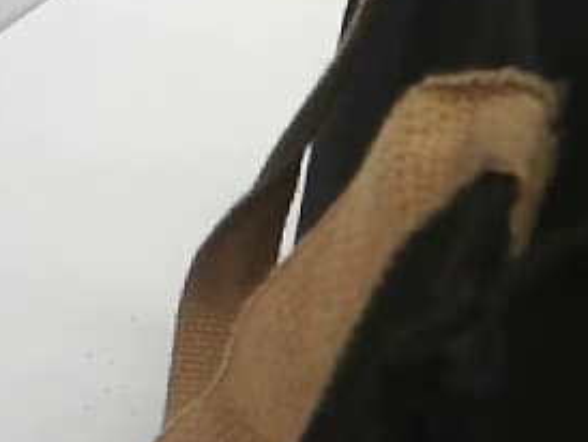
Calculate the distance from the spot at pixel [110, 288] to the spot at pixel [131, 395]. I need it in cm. Looks like 5.5 cm.
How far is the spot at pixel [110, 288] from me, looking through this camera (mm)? Roughly 364 mm.
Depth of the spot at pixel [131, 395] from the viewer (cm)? Approximately 32.0 cm.
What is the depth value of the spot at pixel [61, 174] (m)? Approximately 0.426 m.
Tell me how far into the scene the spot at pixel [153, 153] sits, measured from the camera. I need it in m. The camera is 0.448 m from the spot at pixel [153, 153].
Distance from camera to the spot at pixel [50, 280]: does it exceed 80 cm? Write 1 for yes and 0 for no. 0
